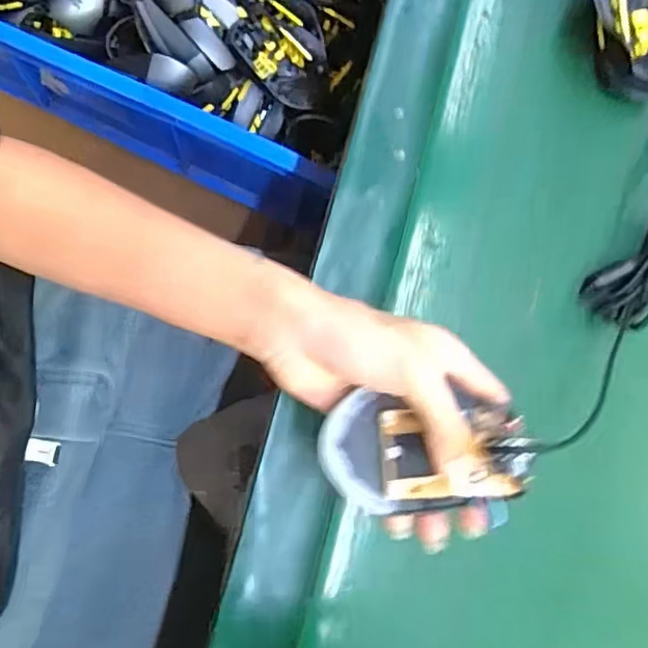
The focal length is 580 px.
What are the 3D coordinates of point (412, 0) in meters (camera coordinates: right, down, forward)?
(0.064, -0.239, 0.425)

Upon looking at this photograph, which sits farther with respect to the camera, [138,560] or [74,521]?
[138,560]

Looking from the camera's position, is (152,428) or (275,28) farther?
(275,28)

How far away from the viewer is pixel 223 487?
1.024 metres

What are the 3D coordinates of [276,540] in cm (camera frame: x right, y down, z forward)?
(-3.1, 13.3, 37.0)

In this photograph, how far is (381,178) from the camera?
40.3 centimetres

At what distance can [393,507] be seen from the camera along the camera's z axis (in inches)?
12.42

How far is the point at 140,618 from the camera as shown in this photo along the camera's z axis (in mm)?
480

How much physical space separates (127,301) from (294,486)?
6.17 inches

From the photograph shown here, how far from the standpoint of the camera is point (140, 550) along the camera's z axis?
0.482 m

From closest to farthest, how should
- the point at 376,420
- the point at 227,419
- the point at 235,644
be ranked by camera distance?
the point at 376,420 → the point at 235,644 → the point at 227,419

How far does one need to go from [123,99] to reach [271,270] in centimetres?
38.3

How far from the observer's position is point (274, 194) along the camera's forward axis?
636mm

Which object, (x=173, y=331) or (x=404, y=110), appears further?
(x=173, y=331)

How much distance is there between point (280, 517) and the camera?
373 mm

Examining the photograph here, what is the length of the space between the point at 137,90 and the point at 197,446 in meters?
0.660

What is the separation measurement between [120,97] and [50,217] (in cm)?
31.9

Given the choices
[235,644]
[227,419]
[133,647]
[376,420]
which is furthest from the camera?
[227,419]

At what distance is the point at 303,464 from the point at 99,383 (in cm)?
15.5

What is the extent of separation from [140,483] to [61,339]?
14.5 centimetres

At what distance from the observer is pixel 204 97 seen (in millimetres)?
594

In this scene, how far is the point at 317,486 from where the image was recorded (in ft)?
1.243

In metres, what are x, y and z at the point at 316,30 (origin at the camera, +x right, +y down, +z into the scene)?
(-0.009, -0.309, 0.595)
